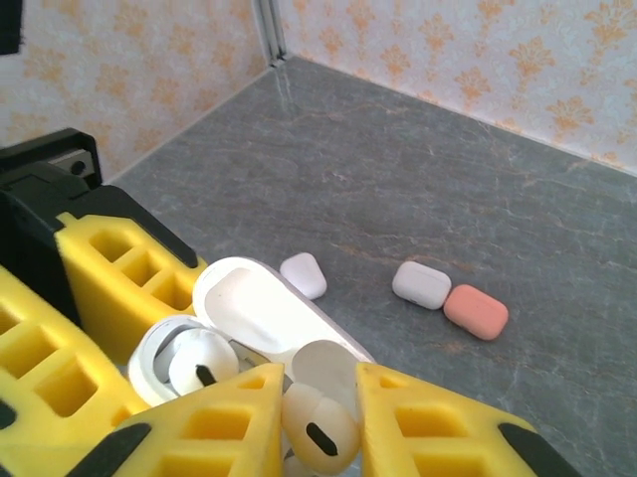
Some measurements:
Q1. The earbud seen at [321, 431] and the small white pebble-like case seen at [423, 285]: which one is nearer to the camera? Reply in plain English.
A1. Should be the earbud.

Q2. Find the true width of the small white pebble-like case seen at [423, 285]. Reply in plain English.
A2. About 5.9 centimetres across.

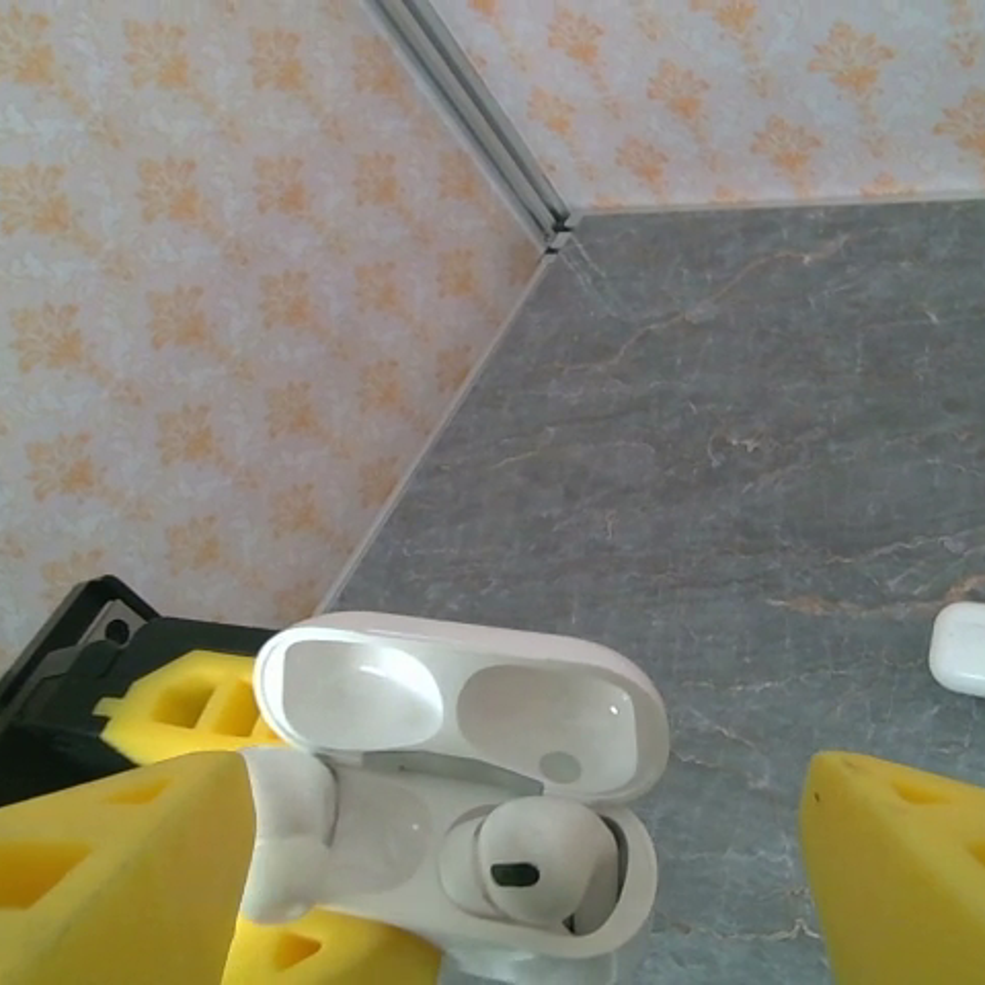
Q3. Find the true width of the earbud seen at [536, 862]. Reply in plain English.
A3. About 1.6 centimetres across.

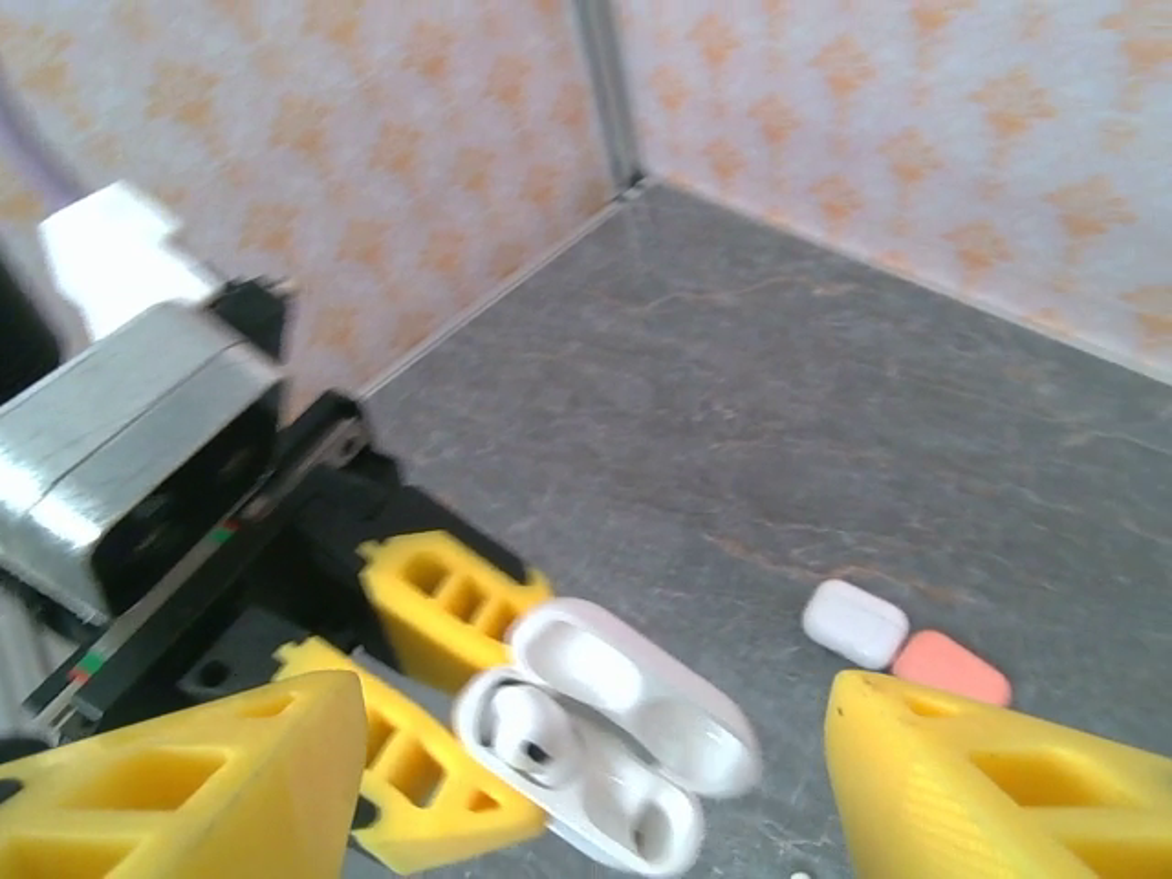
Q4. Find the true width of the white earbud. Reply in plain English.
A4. About 1.5 centimetres across.

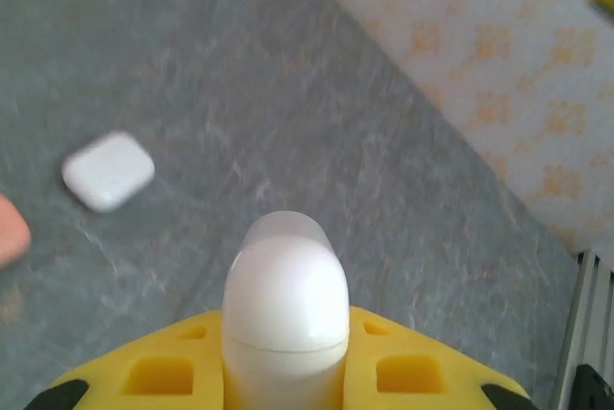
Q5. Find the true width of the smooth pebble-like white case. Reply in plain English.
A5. About 5.7 centimetres across.

